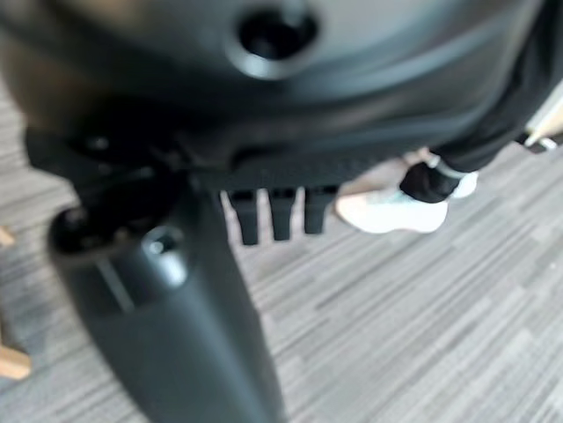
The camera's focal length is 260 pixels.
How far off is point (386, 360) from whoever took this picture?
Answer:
around 55.7 centimetres
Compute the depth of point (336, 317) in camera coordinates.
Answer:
around 60.4 centimetres
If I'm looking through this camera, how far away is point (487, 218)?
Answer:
around 73.8 centimetres
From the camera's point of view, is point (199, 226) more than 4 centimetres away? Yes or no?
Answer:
yes
